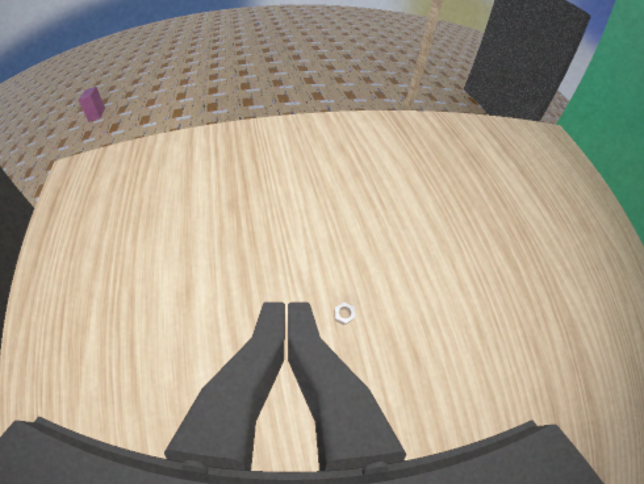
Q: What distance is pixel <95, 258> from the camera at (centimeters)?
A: roughly 23.6 centimeters
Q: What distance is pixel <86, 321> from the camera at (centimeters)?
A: roughly 20.1 centimeters
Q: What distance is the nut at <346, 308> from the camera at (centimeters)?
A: roughly 24.2 centimeters
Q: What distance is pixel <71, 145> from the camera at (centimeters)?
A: roughly 132.0 centimeters
